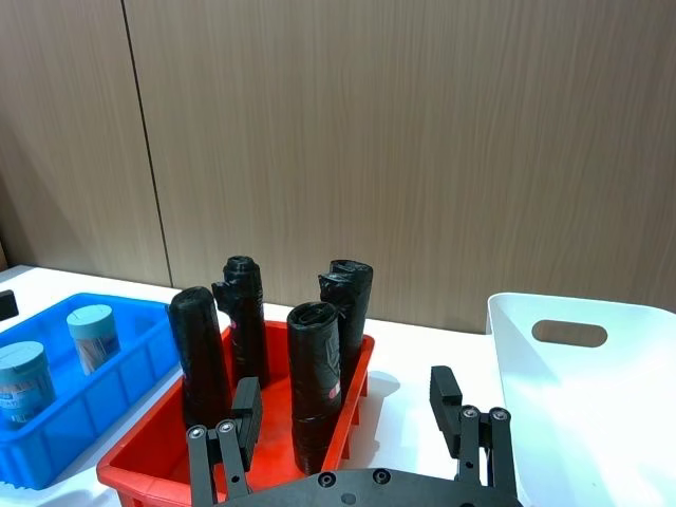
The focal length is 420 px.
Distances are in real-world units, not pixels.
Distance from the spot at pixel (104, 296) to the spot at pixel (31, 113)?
15.6 inches
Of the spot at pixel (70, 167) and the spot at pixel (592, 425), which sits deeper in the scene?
the spot at pixel (70, 167)
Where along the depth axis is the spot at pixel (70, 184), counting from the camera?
29.7 inches
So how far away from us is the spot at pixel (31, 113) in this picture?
28.5 inches
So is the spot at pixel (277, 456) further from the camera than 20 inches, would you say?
no
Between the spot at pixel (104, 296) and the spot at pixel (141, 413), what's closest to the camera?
the spot at pixel (141, 413)
